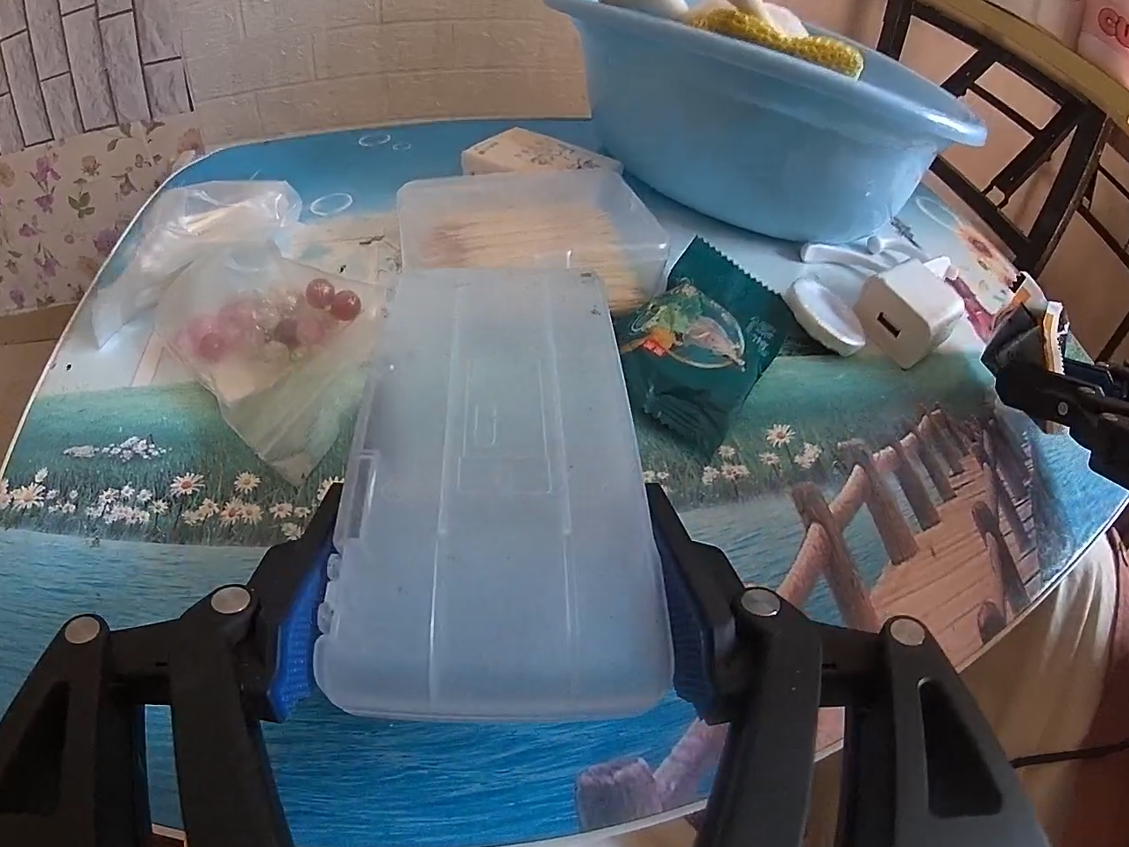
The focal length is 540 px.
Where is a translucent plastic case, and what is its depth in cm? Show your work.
Location: (502, 498)
Edge pixels: (344, 495), (645, 495)
Size in the image = 645 − 344 = 301 px
Physical size ≈ 5.6 cm
Distance from the camera = focal length × physical size / size in the image = 540 × 5.6 / 301 = 10.0 cm
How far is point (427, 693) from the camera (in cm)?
7.2
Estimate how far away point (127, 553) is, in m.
0.120
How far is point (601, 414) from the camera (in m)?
0.108
